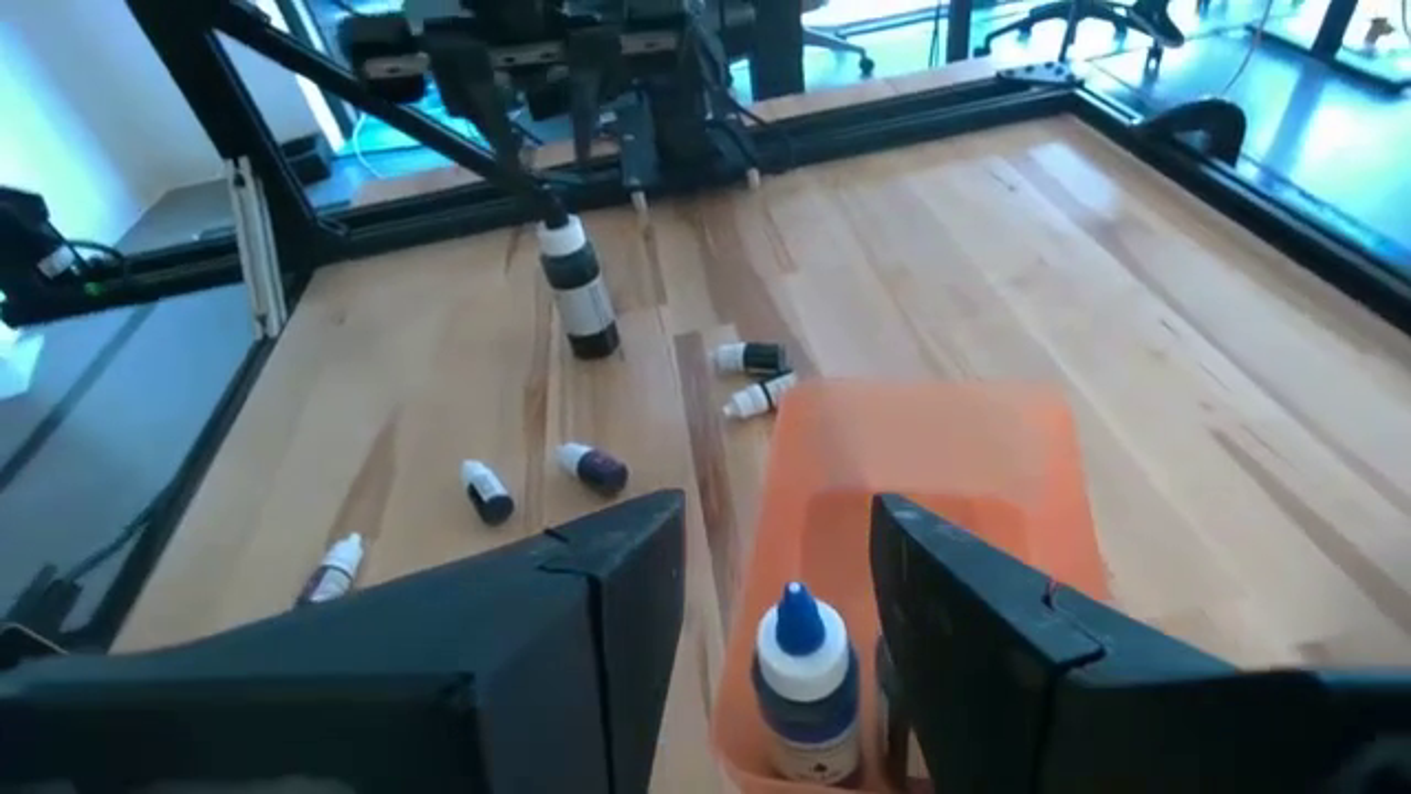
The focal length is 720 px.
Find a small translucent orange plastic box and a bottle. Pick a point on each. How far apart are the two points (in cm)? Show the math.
Small translucent orange plastic box: pixel (957, 444), depth ≈ 33.2 cm
Bottle: pixel (805, 660), depth ≈ 20.3 cm
Gap in the image plane ≈ 10.1 cm
Depth gap = 33.2 - 20.3 = 12.9 cm
Straight-line distance = √(gap in the image plane² + depth gap²) = √(10.1² + 12.9²) = 16.4 cm
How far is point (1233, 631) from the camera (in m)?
0.286
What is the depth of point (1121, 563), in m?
0.314
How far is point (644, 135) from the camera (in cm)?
68.1
